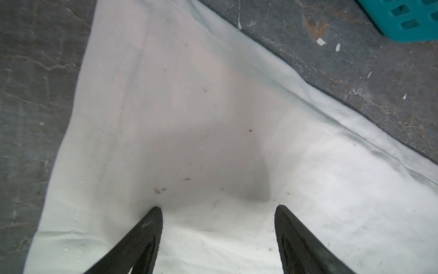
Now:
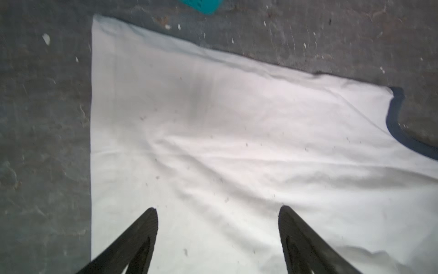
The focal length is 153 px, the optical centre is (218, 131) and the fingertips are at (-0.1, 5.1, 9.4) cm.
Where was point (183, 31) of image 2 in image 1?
[341, 56]
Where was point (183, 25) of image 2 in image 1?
[344, 47]
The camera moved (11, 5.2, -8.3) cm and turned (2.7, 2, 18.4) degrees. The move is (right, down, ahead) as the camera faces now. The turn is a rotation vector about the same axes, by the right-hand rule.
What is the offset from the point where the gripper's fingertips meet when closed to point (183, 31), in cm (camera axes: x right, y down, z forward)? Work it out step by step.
In image 1: (341, 56)
Lens distortion: small
Corrected for the turn = (341, 56) rotated by (-2.7, -2, -18.4) degrees = (302, 34)
Shift in x = 302 - 183 = 119 px
Pixels from centre = 302 - 218 = 84 px
Depth = (focal length · move right - pixels from centre · move ahead) / shift = (153 · 11 - 84 · (-8.3)) / 119 = (1683 - (-697.2)) / 119 = 2380.2 / 119 = 20.0 cm
Right of the camera ≈ -4.6 cm
Down from the camera ≈ -12.2 cm
Offset = (right, down, depth) - fingertips = (-4.6, -12.2, 20.0) - (-0.1, 5.1, 9.4) = (-4.5, -17.3, 10.6) cm
Would the fingertips close on that exact spot? no
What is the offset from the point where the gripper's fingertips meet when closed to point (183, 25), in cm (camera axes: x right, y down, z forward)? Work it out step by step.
In image 1: (344, 47)
Lens distortion: small
Corrected for the turn = (344, 47) rotated by (-2.7, -2, -18.4) degrees = (302, 25)
Shift in x = 302 - 183 = 119 px
Pixels from centre = 302 - 218 = 84 px
Depth = (focal length · move right - pixels from centre · move ahead) / shift = (153 · 11 - 84 · (-8.3)) / 119 = (1683 - (-697.2)) / 119 = 2380.2 / 119 = 20.0 cm
Right of the camera ≈ -4.6 cm
Down from the camera ≈ -13.0 cm
Offset = (right, down, depth) - fingertips = (-4.6, -13.0, 20.0) - (-0.1, 5.1, 9.4) = (-4.5, -18.1, 10.6) cm
Would the fingertips close on that exact spot? no
